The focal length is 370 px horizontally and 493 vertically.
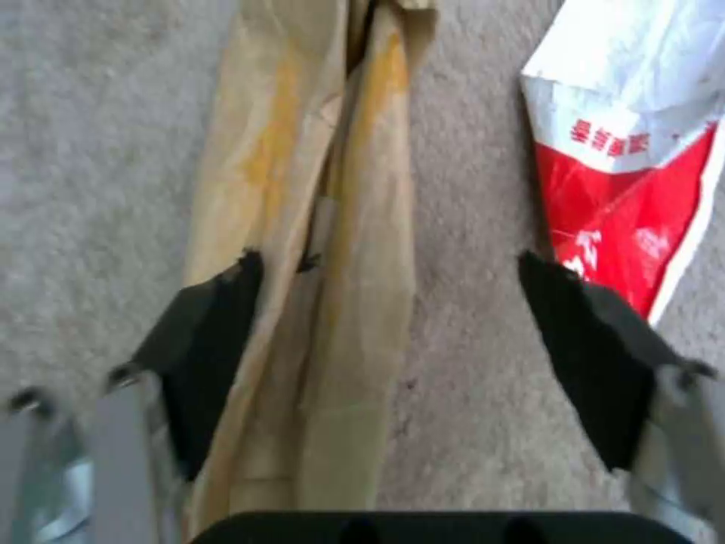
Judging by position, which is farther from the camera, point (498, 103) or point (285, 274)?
point (498, 103)

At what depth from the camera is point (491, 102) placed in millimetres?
172

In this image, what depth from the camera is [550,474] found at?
16.8 cm

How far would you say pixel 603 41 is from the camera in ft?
0.548

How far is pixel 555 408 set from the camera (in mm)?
171

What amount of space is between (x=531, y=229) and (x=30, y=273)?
0.199 metres

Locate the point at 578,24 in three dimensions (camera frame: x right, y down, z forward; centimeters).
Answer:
(10.0, -8.7, 16.9)

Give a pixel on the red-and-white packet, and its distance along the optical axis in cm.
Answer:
(642, 168), 15.0 cm

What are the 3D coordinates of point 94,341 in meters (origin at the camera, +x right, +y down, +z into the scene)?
(-0.093, 0.018, 0.126)

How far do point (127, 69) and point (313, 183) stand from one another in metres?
0.079

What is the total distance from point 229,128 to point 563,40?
0.493 feet

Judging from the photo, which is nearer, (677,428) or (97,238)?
(677,428)

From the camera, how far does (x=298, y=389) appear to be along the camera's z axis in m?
0.129

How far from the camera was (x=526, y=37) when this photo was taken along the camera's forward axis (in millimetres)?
178

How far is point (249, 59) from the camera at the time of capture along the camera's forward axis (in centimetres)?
13.9

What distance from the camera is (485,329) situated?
0.164m

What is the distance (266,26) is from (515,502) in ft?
0.598

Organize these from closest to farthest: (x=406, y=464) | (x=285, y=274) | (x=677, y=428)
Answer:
(x=677, y=428), (x=285, y=274), (x=406, y=464)

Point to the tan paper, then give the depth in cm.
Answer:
[325, 249], 13.0 cm
